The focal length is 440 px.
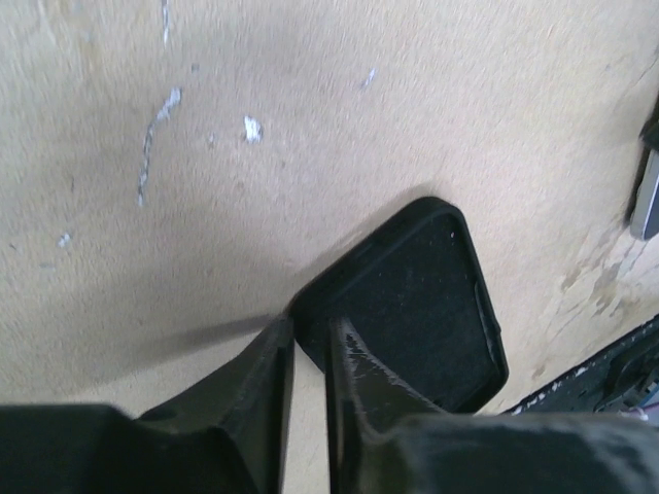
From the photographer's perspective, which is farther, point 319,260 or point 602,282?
point 602,282

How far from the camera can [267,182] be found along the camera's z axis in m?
0.13

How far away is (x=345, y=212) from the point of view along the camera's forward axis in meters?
0.15

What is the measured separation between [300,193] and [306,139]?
17mm

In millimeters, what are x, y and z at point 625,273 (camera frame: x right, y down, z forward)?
(198, 17, 291)

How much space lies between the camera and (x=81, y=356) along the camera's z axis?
0.12 m

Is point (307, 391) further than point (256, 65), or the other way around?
point (307, 391)

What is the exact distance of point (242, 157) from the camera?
4.68 inches

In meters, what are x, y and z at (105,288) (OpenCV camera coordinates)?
(-0.060, 0.011, 0.118)

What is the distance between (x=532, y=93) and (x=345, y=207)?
85 mm

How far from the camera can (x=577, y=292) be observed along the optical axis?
268mm

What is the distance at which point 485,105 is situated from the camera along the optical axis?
15.4 cm

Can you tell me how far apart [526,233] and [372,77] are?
0.12 metres

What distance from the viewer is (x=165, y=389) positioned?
144 millimetres

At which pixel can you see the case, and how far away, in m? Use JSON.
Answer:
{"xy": [416, 298], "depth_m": 0.174}

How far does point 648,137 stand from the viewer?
0.686ft

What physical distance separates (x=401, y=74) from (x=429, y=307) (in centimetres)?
9.3

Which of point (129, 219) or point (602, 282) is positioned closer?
point (129, 219)
